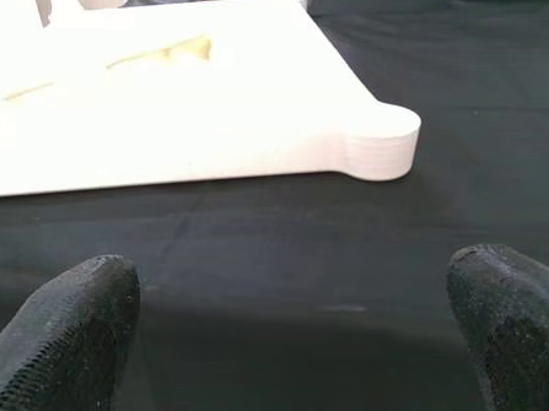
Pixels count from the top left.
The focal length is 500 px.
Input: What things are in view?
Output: White flat piece, dark surface, two gripper fingers
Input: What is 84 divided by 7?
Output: 84 divided by 7 is 12.
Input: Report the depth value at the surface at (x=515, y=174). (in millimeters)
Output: Approximately 317 millimetres.
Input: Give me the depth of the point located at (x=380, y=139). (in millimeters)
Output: Depth: 303 millimetres.
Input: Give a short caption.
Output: White piece on a dark surface
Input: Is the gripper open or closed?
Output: The gripper is open.
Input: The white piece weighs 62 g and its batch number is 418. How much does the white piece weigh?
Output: The white piece weighs 62 g.
